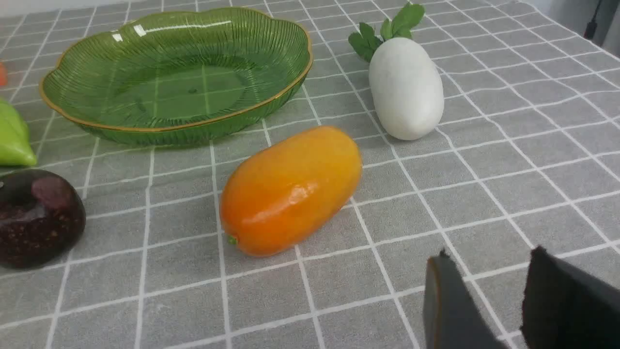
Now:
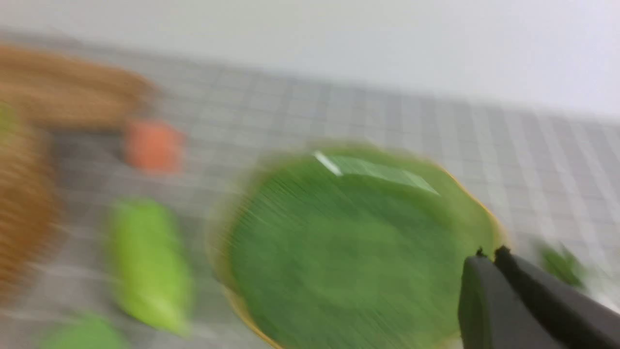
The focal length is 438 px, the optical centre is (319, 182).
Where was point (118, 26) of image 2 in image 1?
out of view
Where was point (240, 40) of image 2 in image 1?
out of view
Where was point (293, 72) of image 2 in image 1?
out of view
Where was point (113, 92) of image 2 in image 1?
out of view
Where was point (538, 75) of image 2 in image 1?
out of view
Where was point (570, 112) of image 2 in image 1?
out of view
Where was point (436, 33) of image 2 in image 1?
out of view
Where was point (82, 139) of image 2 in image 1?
out of view
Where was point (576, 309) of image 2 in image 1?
on the gripper
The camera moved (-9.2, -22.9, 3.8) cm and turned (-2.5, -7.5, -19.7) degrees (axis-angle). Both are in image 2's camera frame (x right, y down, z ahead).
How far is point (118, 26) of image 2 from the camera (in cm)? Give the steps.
Same point in image 1: out of view, so can't triangulate
Depth by eye ≈ 59.6 cm
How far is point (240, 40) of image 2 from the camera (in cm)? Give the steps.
Same point in image 1: out of view, so can't triangulate
Depth by eye ≈ 58.5 cm
